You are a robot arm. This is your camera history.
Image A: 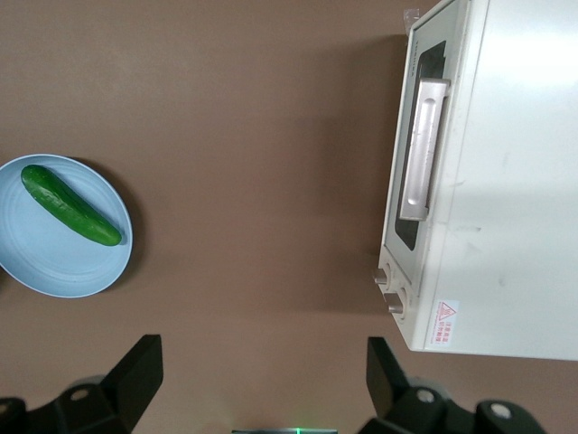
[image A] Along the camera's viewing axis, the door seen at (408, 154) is 33.6 centimetres out.
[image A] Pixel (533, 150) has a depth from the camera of 30.8 centimetres.
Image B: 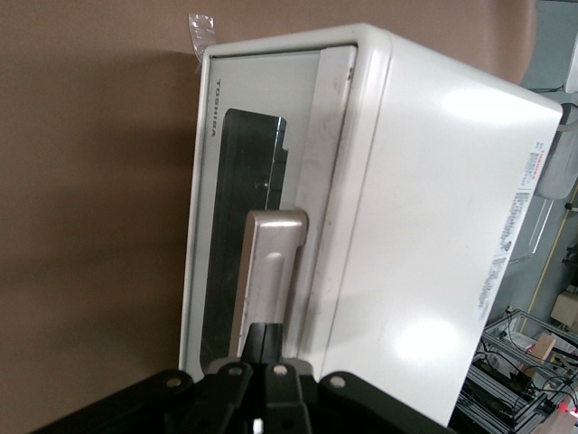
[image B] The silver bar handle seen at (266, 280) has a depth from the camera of 16.2 centimetres.
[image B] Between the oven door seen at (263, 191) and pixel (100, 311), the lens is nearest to the oven door seen at (263, 191).
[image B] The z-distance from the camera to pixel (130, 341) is 33.8 centimetres.
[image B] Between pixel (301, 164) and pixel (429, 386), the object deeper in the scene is pixel (429, 386).
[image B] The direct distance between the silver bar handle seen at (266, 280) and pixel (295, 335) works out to 3.4 centimetres.
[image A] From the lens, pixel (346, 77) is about 48.8 centimetres away.
